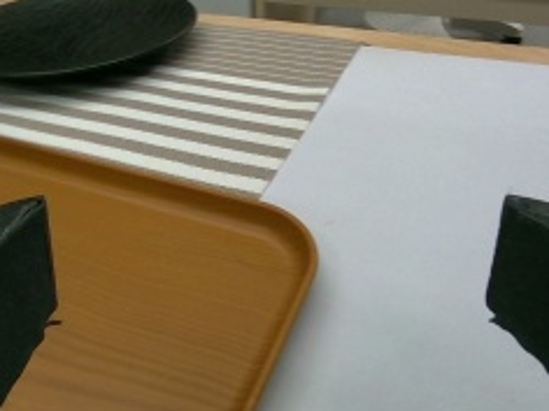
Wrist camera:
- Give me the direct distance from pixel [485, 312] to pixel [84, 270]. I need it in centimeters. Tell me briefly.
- ~15.8 cm
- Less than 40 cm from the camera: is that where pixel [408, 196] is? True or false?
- true
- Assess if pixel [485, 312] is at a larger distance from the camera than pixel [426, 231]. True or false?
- false
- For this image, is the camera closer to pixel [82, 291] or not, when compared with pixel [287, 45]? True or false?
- true
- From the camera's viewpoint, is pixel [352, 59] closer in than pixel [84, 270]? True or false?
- false
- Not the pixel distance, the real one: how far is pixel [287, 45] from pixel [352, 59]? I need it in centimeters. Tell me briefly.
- Looks like 5.8 cm.
